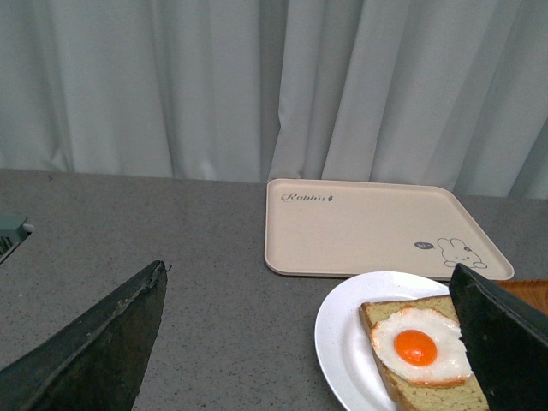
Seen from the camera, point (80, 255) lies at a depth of 0.496 meters.
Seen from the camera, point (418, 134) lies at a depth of 0.646 meters.
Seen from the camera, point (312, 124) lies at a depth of 0.639 meters.
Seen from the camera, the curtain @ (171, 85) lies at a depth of 0.608 meters.
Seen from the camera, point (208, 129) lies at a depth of 0.651 meters.
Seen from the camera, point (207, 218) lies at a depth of 0.593 meters.
